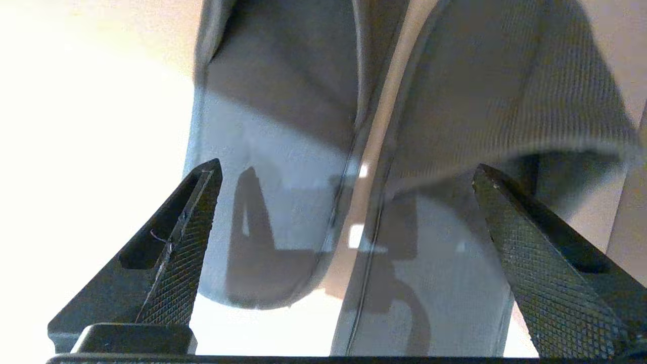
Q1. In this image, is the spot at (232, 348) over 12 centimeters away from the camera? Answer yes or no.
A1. yes

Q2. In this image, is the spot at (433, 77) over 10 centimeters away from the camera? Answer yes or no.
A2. yes

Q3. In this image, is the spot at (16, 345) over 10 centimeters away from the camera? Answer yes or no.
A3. yes

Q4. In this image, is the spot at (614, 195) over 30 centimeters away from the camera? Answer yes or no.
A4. no

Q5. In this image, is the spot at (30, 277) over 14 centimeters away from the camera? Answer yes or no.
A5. yes

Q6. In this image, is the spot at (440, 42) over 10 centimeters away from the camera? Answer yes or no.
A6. yes

